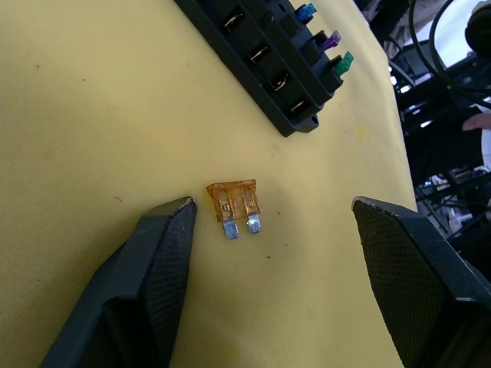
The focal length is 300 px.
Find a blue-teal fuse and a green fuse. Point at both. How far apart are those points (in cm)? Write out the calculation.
Blue-teal fuse: at (305, 15), depth ≈ 14.0 cm
Green fuse: at (343, 65), depth ≈ 14.3 cm
Offset across the image ≈ 2.9 cm
Depth offset = 14.3 − 14.0 = 0.3 cm
Distance = √(offset across the image² + depth offset²) = √(2.9² + 0.3²) = 2.9 cm
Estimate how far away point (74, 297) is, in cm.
6.8
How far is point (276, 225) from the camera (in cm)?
11.8
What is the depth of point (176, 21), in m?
0.128
